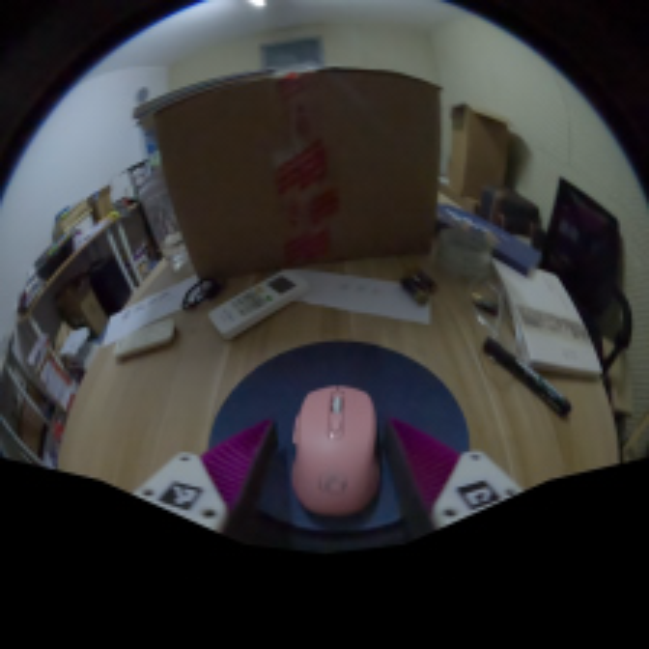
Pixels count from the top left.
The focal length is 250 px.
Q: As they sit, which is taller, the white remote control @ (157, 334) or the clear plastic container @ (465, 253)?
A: The clear plastic container.
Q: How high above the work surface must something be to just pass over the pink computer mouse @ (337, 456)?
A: Approx. 4.6 cm.
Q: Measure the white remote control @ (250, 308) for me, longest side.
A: Approx. 12.6 cm.
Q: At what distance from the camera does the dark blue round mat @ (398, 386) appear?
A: Approx. 22.7 cm.
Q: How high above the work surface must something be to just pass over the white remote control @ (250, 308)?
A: Approx. 1.9 cm.
